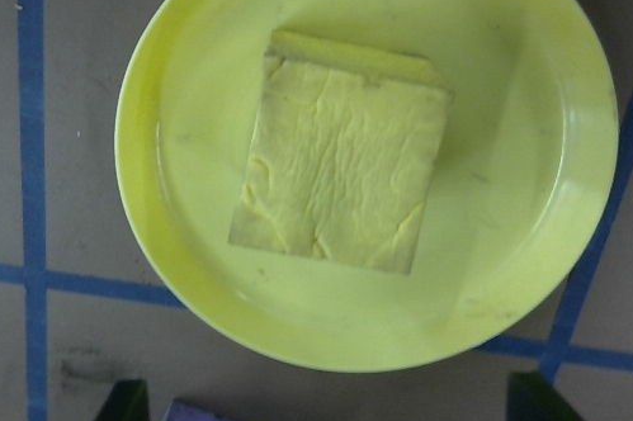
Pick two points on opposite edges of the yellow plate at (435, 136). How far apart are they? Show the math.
True span: about 18.5 cm
Edge pixels: (116, 136), (615, 136)
Apparent span = 615 - 116 = 499 px
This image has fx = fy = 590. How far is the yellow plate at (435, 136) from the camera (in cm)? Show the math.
Distance = focal length * true span / apparent span = 590 * 18.5 / 499 = 21.9 cm
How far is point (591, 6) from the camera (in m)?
0.214
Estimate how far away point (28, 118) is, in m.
0.239
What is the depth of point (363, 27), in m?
0.219
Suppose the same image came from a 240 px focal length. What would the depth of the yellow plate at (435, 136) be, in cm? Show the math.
Distance = focal length * true span / apparent span = 240 * 18.5 / 499 = 8.9 cm
